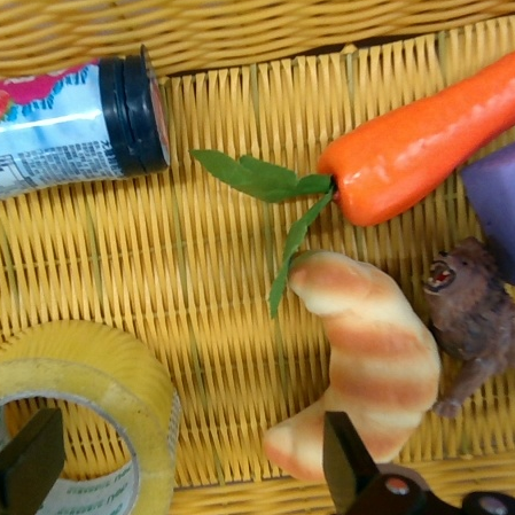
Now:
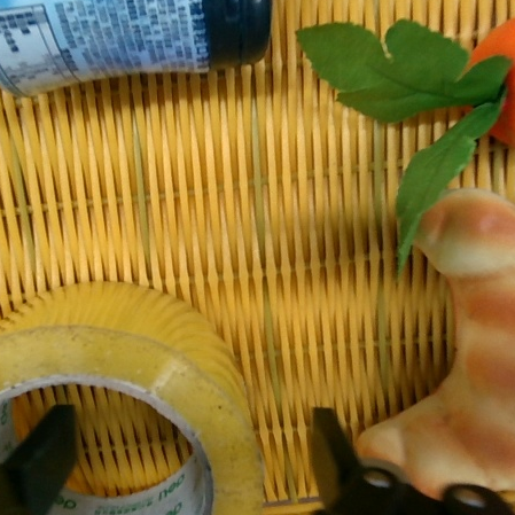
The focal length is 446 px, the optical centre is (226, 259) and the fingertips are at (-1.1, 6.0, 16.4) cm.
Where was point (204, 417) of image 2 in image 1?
[129, 419]
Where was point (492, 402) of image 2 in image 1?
[344, 406]
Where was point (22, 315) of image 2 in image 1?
[11, 345]
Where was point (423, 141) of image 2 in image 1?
[300, 213]
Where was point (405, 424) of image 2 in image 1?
[296, 424]
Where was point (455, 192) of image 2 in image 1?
[315, 254]
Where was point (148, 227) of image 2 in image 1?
[101, 279]
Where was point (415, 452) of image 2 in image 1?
[298, 445]
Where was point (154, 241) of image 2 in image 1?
[105, 289]
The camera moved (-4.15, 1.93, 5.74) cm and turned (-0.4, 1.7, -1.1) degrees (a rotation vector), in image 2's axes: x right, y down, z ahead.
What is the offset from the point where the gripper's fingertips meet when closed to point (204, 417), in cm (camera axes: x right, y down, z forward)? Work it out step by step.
Same point in image 1: (129, 419)
Lens distortion: small
With the camera's turn undone = (129, 419) rotated by (0.4, -1.7, 1.1) degrees = (112, 415)
Parallax in x = 112 - 204 = -92 px
Pixels from centre = 112 - 226 = -114 px
Depth = (focal length · move right - pixels from centre · move ahead) / parallax = (446 · (-4.15) - (-114) · 5.74) / (-92) = (-1850.9 - (-654.36)) / (-92) = -1196.54 / (-92) = 13.0 cm
Right of the camera = (x - centre x) · depth / focal length = (204 - 226) · 13.0 / 446 = -0.6 cm
Down from the camera = (y - centre y) · depth / focal length = (417 - 259) · 13.0 / 446 = 4.6 cm
Offset = (right, down, depth) - fingertips = (-0.6, 4.6, 13.0) - (-1.1, 6.0, 16.4) = (0.5, -1.4, -3.4) cm
Between the fingers? maybe
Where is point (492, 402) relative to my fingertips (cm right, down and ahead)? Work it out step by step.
Same point in image 1: (344, 406)
Lens distortion: small
With the camera's turn undone = (344, 406) rotated by (0.4, -1.7, 1.1) degrees = (327, 404)
Parallax in x = 327 - 492 = -165 px
Pixels from centre = 327 - 226 = 101 px
Depth = (focal length · move right - pixels from centre · move ahead) / parallax = (446 · (-4.15) - 101 · 5.74) / (-165) = (-1850.9 - 579.74) / (-165) = -2430.64 / (-165) = 14.7 cm
Right of the camera ≈ 8.9 cm
Down from the camera ≈ 4.8 cm
Offset = (right, down, depth) - fingertips = (8.9, 4.8, 14.7) - (-1.1, 6.0, 16.4) = (10.0, -1.2, -1.7) cm
Between the fingers? no
